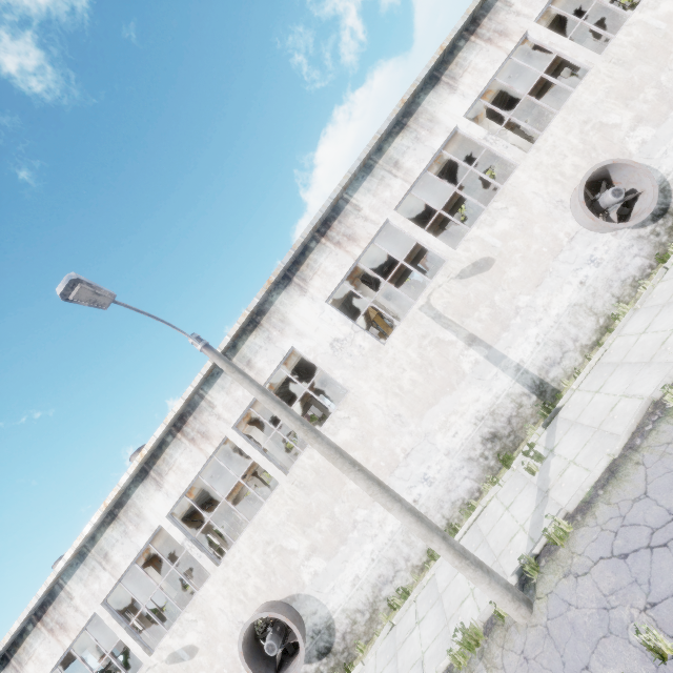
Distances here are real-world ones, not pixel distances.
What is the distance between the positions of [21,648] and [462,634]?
1661cm

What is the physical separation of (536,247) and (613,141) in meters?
4.31

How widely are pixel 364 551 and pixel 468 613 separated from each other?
4.10 meters

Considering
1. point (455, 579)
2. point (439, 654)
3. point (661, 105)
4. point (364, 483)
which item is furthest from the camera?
point (661, 105)

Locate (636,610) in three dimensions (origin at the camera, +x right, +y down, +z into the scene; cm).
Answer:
(434, 396, 487)

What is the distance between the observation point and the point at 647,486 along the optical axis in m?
6.01

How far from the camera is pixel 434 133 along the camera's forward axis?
39.5ft

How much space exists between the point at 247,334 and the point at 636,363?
1158cm

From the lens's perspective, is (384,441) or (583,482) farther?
(384,441)

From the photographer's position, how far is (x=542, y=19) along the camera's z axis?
14727 millimetres

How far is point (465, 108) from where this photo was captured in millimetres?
11969

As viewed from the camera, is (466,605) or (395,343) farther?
(395,343)

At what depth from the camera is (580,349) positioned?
1081 centimetres

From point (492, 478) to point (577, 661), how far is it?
529 cm

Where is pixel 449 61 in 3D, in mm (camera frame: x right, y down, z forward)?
(4094, -9959, 12188)

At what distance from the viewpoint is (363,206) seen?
1222cm

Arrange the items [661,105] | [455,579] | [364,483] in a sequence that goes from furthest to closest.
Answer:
[661,105], [455,579], [364,483]

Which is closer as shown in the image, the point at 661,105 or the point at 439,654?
the point at 439,654

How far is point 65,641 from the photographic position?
41.1ft

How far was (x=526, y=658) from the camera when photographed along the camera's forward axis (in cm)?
586

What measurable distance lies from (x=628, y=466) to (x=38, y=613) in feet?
65.0

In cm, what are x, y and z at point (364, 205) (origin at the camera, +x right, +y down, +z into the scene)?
(101, -475, 1222)

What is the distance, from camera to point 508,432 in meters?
10.9
